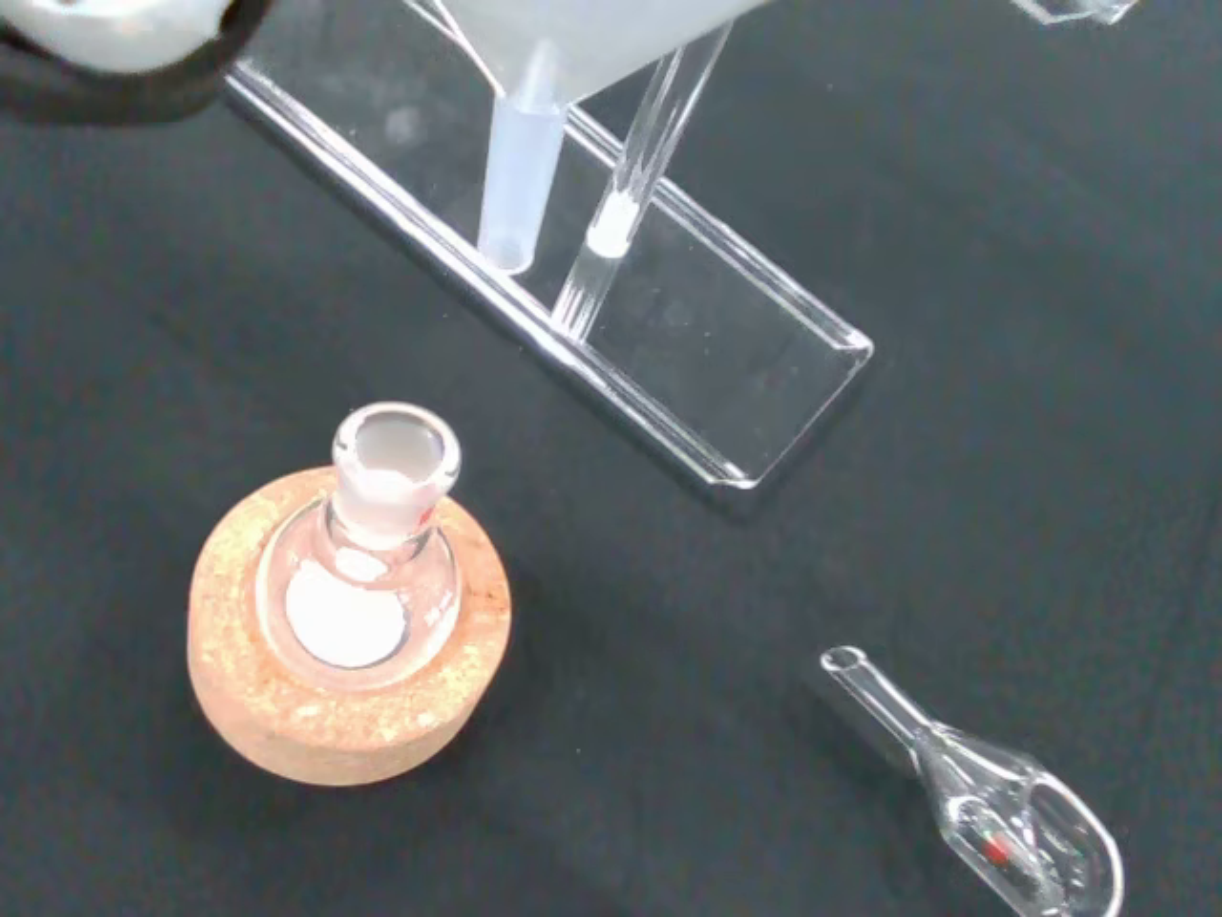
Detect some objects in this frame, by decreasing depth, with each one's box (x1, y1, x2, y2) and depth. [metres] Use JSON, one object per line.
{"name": "clear acrylic stand", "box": [229, 0, 873, 489], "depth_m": 0.424}
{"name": "pear-shaped glass flask", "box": [821, 646, 1125, 917], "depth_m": 0.339}
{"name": "round-bottom glass flask", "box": [256, 403, 462, 690], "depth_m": 0.282}

